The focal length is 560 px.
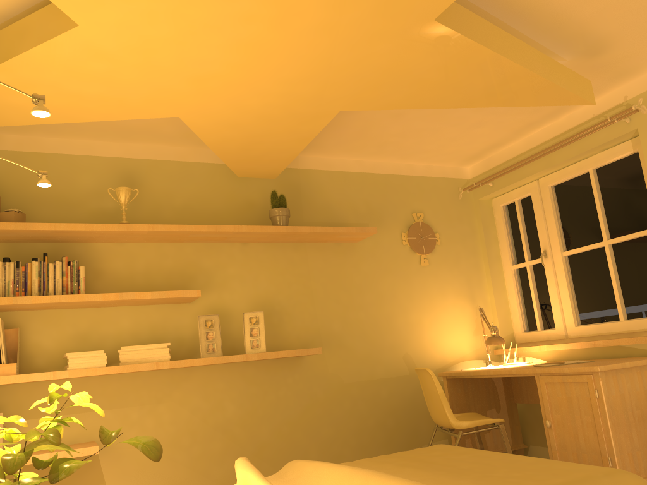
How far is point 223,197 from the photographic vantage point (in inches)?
152

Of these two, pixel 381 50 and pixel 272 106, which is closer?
pixel 381 50

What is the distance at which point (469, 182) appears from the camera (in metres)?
4.85

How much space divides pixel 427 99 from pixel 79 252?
7.27 feet

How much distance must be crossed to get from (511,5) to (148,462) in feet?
10.2

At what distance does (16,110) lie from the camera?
258 centimetres

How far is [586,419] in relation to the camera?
301cm

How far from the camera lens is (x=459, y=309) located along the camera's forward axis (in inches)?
177

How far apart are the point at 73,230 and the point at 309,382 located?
5.87 ft

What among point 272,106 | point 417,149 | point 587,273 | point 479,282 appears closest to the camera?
point 272,106

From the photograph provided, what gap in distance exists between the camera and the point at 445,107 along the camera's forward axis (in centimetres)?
301

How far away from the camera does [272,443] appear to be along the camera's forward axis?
3.61 m

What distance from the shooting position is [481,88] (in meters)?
2.84

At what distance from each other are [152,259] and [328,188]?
1407 mm

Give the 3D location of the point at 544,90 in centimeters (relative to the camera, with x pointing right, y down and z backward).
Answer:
(116, -80, -293)

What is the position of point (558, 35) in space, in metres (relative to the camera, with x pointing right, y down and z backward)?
(1.21, -1.07, -2.88)

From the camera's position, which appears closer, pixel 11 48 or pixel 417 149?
pixel 11 48

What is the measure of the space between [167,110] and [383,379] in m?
2.43

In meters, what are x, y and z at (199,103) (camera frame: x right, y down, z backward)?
(-0.59, -0.67, -2.70)

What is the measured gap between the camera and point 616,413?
9.69ft

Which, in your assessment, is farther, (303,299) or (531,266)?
(531,266)

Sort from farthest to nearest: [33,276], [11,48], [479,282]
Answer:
[479,282] > [33,276] > [11,48]

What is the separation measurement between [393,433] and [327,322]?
926mm
